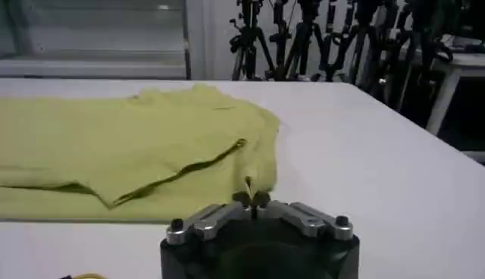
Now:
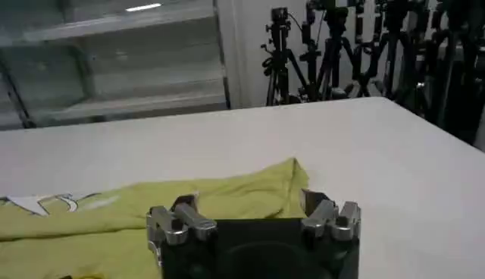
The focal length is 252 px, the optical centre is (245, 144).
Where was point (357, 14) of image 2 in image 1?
[330, 2]
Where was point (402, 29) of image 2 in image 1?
[370, 24]
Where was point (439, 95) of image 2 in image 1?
[397, 93]
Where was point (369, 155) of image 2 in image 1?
[335, 140]
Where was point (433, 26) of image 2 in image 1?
[398, 26]
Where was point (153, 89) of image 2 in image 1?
[104, 53]
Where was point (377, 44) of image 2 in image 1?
[346, 36]
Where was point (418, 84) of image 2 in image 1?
[380, 80]
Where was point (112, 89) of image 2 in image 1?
[53, 48]
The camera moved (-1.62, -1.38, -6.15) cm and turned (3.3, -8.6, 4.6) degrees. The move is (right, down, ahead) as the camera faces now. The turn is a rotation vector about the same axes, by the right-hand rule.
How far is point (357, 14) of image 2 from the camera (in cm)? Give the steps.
Same point in image 1: (330, 2)
Lens distortion: small
Corrected for the turn = (330, 2) rotated by (-3.3, 8.6, -4.6) degrees = (359, 5)
Parallax in y = 5 - 14 = -9 px, too small to triangulate
Depth by eye: about 119.6 cm
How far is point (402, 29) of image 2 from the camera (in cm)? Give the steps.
Same point in image 1: (370, 24)
Lens distortion: small
Corrected for the turn = (370, 24) rotated by (-3.3, 8.6, -4.6) degrees = (406, 20)
Parallax in y = 20 - 29 = -9 px, too small to triangulate
Depth by eye: about 113.3 cm
